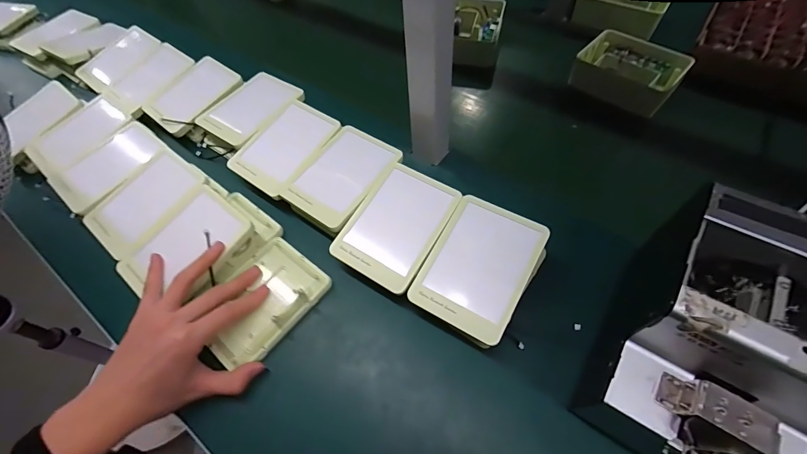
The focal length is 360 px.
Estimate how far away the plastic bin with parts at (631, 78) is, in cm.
56.3
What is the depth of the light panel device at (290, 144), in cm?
48.9
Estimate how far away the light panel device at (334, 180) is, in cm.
44.8
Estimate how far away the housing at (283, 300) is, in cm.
39.7
